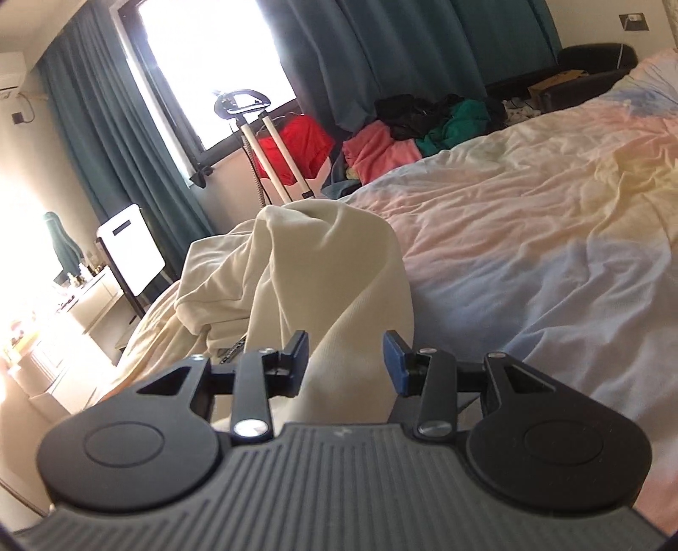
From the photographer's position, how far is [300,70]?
1332mm

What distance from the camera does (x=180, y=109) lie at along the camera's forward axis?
5.158 feet

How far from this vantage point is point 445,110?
1145mm

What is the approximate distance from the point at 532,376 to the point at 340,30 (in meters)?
1.672

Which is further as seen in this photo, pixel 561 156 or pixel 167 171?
pixel 167 171

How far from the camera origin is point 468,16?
1193 millimetres

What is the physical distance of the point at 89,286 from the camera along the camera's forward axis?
110.2 cm

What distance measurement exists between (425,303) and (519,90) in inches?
64.51

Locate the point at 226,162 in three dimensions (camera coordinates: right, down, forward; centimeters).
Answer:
(-67.8, -56.5, 165.0)

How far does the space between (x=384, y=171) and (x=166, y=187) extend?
4.084ft

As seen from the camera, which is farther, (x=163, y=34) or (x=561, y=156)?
(x=163, y=34)

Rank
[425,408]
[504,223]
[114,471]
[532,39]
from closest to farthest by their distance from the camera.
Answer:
[114,471] < [425,408] < [504,223] < [532,39]

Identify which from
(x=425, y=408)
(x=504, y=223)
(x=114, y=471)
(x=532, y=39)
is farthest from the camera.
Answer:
(x=532, y=39)

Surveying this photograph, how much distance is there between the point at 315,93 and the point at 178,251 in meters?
1.200

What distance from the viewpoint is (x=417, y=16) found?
120.4cm

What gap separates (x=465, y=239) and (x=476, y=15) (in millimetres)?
1619

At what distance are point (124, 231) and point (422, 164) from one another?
1284 millimetres

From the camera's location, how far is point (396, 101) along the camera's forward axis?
1.394m

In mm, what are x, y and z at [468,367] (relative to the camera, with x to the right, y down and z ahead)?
(38, 33, 89)

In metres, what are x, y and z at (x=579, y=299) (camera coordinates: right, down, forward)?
(0.196, 0.031, 0.210)

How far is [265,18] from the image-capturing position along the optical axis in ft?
3.955

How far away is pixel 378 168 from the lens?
4.143 feet

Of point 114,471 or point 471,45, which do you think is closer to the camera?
point 114,471
